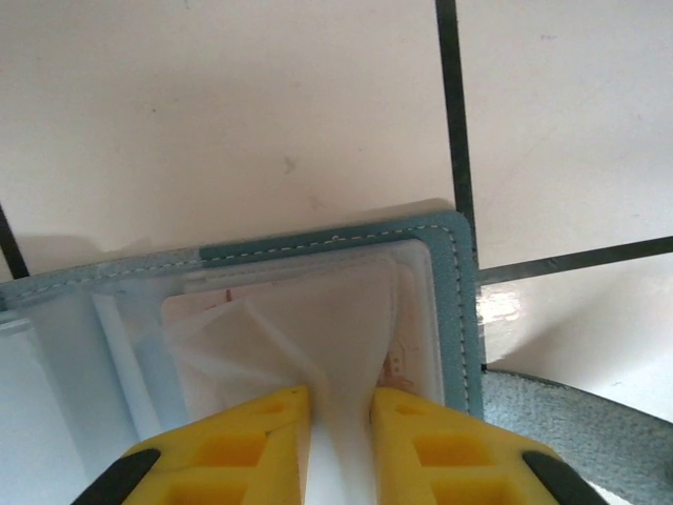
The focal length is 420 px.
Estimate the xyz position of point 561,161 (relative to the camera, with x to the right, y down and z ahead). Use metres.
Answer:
(0.048, -0.020, 0.088)

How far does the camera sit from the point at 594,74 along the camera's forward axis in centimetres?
8.3

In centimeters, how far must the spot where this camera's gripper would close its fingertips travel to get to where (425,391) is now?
1.9

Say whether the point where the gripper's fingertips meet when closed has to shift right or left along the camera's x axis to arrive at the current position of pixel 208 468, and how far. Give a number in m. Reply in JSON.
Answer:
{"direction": "left", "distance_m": 0.019}

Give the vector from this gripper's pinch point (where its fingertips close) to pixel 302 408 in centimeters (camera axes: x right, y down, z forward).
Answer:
(-0.8, -0.5, -1.4)

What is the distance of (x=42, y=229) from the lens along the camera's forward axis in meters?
0.09

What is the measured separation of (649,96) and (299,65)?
72mm

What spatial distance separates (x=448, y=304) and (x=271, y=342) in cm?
4.0

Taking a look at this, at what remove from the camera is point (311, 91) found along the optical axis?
8.3 centimetres

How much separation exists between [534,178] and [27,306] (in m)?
0.11

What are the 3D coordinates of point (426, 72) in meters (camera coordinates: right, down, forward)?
(0.018, -0.036, 0.083)

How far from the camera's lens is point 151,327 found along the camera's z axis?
9.2 cm

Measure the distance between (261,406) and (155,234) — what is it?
1.71 inches

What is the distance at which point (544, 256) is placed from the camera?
0.09 meters

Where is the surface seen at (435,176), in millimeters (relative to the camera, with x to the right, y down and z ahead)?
(22, -17, 88)

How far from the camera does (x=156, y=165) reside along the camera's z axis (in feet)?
0.28

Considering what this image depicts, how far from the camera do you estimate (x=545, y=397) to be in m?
0.10

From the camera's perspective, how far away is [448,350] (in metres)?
0.10

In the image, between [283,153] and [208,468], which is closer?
[208,468]

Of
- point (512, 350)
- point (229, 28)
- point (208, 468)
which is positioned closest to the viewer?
point (208, 468)

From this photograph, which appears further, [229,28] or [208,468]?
[229,28]

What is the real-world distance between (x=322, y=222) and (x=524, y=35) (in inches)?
2.16

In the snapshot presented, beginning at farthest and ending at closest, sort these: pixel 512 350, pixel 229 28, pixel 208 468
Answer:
pixel 512 350
pixel 229 28
pixel 208 468

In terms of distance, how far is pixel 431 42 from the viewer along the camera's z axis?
0.266 feet

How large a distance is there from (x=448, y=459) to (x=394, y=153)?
0.194ft

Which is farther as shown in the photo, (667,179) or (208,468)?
(667,179)
